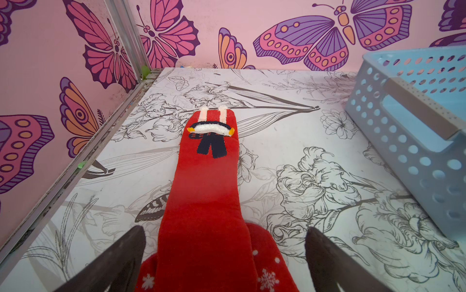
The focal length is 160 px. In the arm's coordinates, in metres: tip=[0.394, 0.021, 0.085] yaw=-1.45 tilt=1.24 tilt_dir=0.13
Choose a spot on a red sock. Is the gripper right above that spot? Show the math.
Red sock: pixel (201, 177)
Going straight down, the gripper lands at: (227, 258)
Offset right in the image ≈ -0.029 m
Offset up in the image ≈ 0.074 m
Image right, in the arm's axes = (cos(yaw), sin(yaw)) = (cos(-1.45), sin(-1.45)) = (0.121, -0.993)
Image up, in the arm's axes = (-sin(yaw), cos(yaw)) = (0.993, 0.121)
Move = offset right × image right + offset up × image up = -0.029 × (0.121, -0.993) + 0.074 × (0.993, 0.121) = (0.070, 0.038) m
Target = tip + move = (0.394, 0.021) + (0.070, 0.038) = (0.464, 0.059) m
Distance to move = √(0.070² + 0.038²) = 0.080 m
Lined up (within 0.02 m)? 0.080 ≥ 0.02, so no
